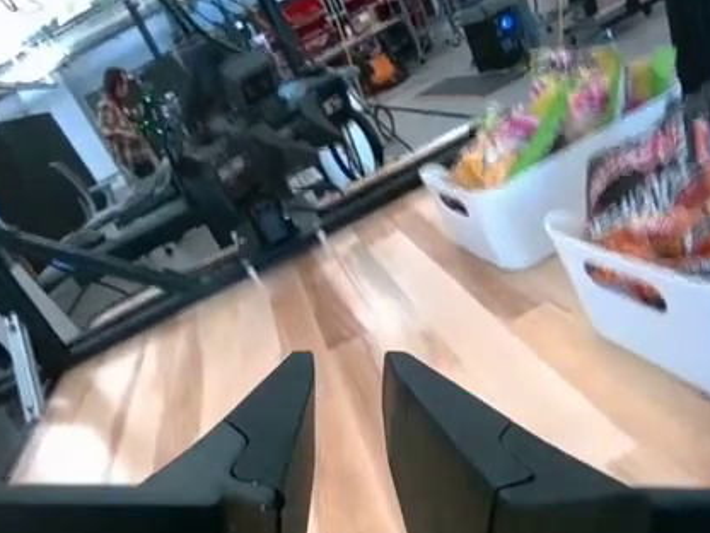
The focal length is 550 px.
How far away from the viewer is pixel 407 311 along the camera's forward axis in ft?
1.71

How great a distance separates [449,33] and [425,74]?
43.3cm

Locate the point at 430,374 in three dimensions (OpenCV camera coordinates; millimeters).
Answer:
(13, 18, 95)

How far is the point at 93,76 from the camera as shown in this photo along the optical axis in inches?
152.60

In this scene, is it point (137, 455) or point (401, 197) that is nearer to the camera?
point (137, 455)

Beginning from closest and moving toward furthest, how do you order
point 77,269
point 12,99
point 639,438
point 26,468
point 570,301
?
point 639,438, point 570,301, point 26,468, point 77,269, point 12,99

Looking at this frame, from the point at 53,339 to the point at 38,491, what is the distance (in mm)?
816

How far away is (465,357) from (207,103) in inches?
15.80

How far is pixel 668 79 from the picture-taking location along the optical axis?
49.5cm

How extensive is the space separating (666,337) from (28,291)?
2.476ft

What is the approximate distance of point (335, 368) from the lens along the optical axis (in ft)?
1.58

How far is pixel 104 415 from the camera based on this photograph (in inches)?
22.44

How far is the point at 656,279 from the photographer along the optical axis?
0.941 feet

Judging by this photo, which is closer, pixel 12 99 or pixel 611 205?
pixel 611 205

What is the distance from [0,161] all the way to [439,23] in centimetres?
386.2

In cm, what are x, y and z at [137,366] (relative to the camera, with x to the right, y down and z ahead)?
(-26.4, 12.1, 64.9)

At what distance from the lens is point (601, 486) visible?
0.06 meters

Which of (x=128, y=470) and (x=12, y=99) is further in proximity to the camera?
(x=12, y=99)

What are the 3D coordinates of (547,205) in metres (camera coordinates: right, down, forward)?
(0.158, -0.050, 0.481)

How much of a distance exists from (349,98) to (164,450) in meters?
0.44

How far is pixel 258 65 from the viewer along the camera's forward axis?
0.58 m

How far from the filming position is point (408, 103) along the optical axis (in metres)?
4.57

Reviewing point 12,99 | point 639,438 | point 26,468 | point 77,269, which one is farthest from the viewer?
point 12,99
